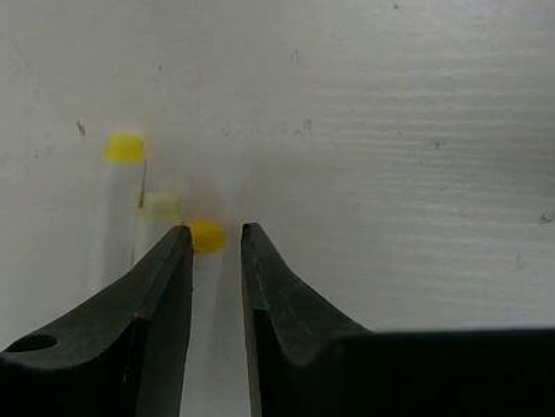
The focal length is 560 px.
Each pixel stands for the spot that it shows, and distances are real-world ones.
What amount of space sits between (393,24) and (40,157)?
0.111 metres

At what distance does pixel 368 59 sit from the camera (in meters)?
0.150

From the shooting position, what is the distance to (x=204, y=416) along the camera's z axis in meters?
0.179

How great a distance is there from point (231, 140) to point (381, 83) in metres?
0.044

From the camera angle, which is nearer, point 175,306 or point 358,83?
point 175,306

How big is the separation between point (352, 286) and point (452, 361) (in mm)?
131

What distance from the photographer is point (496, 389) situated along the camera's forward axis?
0.110 ft

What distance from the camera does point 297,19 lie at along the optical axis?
0.150 meters

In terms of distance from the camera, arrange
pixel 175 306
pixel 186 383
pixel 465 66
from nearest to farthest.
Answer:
1. pixel 175 306
2. pixel 465 66
3. pixel 186 383

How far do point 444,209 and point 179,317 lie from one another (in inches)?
3.30

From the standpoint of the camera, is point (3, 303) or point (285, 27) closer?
point (285, 27)

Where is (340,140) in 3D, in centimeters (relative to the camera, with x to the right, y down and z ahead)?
(1.7, -1.9, 15.6)

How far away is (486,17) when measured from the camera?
0.145 metres

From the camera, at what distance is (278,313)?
0.292ft

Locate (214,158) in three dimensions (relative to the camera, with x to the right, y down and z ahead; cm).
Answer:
(-1.8, -1.5, 16.1)

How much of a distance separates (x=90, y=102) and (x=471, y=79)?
10.8cm

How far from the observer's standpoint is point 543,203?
15.4cm

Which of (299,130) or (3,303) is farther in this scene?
(3,303)

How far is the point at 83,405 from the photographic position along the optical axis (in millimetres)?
50

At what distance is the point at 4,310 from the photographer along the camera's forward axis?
0.180m

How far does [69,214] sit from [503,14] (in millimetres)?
136

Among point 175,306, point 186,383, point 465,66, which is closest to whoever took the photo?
point 175,306

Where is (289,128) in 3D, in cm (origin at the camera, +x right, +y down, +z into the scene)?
(0.3, -2.3, 15.7)
